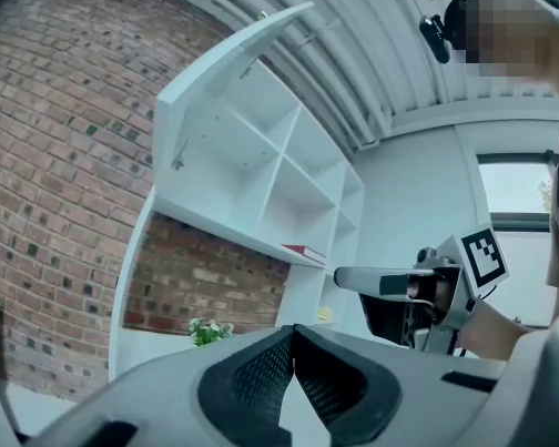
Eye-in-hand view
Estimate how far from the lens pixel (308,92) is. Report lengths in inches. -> 48.5 inches
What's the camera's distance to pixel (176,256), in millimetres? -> 606 millimetres
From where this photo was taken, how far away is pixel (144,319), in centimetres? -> 49.0 centimetres
